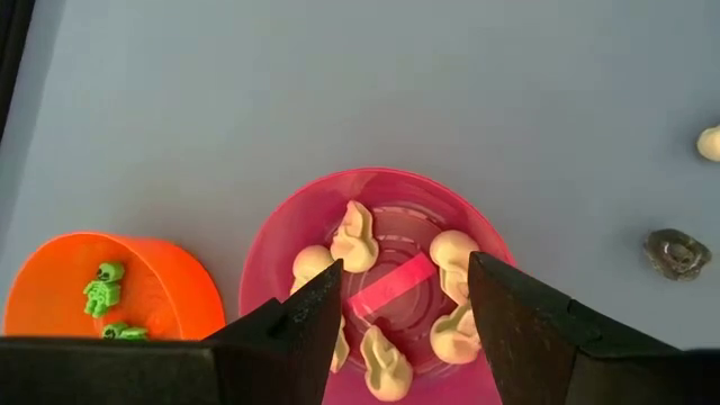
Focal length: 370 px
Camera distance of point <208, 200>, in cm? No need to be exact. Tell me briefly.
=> Roughly 21 centimetres from the viewpoint.
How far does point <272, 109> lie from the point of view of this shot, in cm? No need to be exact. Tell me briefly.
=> Somewhere near 20 centimetres.
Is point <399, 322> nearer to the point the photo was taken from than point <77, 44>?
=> yep
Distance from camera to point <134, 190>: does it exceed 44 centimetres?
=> nope
